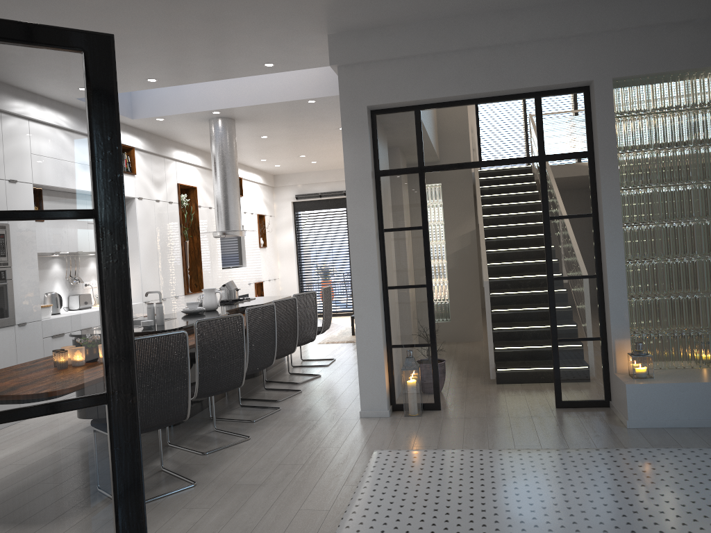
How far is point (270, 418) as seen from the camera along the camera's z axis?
5.53 metres

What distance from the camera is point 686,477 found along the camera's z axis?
139 inches

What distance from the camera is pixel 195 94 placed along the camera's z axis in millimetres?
7775

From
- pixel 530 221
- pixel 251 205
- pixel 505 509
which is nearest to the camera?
pixel 505 509

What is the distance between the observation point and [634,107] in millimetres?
5014

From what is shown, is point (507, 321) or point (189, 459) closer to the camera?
point (189, 459)

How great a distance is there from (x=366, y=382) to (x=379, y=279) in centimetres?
91

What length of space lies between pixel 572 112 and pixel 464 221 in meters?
4.03

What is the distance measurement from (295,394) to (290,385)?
0.51 m

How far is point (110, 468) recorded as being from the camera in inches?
65.4

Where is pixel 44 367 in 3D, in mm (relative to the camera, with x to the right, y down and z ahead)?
(-798, 301, 1581)

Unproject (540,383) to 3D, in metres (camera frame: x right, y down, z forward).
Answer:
(1.86, 1.34, 6.19)

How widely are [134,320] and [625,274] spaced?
477 centimetres

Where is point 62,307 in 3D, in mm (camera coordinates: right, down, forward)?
(-766, 148, 1610)

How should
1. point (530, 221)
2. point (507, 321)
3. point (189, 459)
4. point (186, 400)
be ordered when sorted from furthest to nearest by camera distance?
point (530, 221), point (507, 321), point (189, 459), point (186, 400)

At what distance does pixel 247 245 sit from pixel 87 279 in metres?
10.9

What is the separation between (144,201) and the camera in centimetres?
862

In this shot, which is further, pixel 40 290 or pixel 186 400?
pixel 186 400

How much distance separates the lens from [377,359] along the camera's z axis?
5.34 meters

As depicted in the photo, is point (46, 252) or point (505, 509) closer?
point (46, 252)

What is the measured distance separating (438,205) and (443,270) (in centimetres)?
98

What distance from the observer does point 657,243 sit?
5.00 m

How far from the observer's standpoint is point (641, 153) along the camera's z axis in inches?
197
